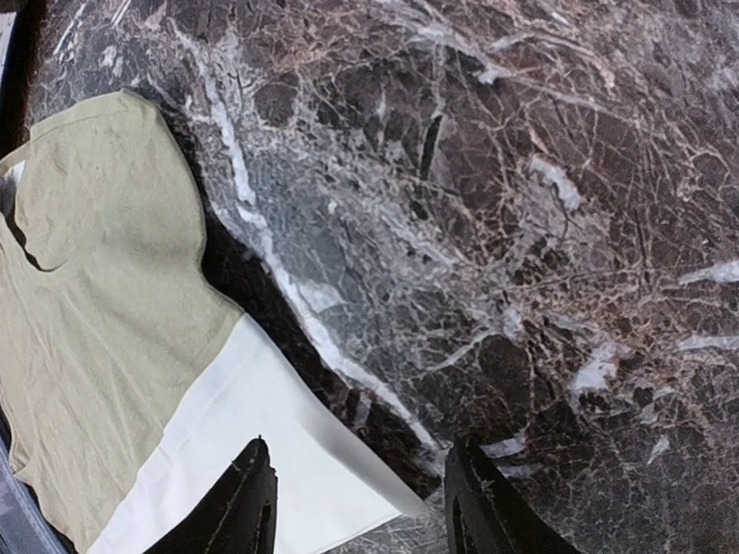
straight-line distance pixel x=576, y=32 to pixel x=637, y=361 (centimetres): 8.2
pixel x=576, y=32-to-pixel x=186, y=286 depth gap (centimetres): 4.8
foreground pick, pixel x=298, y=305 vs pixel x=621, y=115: pixel x=621, y=115
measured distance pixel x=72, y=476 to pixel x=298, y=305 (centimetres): 23.1
